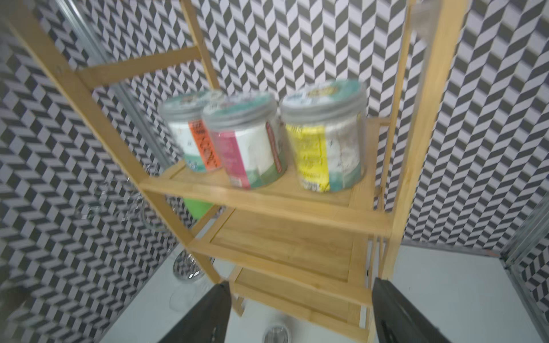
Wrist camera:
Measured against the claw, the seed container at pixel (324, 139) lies right.
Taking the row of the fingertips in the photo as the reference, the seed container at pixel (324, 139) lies above it.
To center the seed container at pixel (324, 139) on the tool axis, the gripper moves 31 mm right and 41 mm up.
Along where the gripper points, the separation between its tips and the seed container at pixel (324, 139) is 104 mm.
